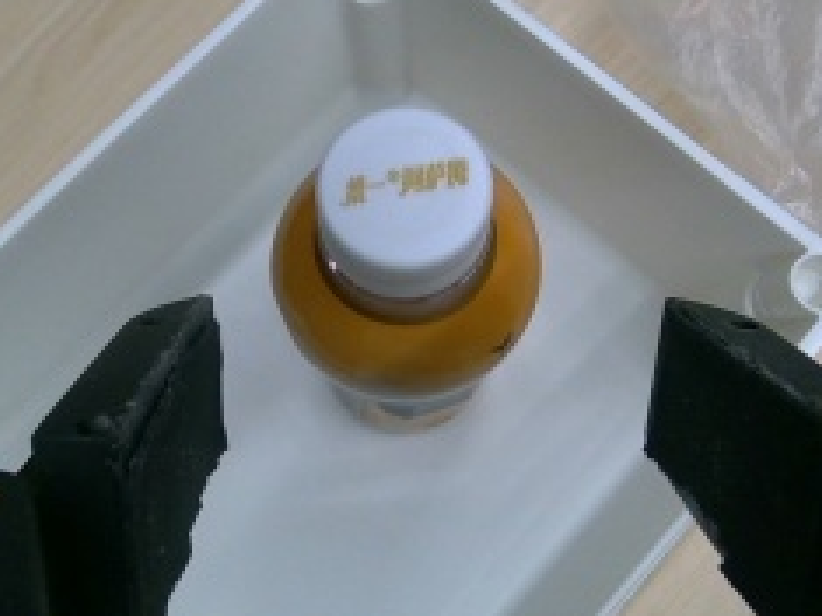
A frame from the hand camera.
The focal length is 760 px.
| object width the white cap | 29 mm |
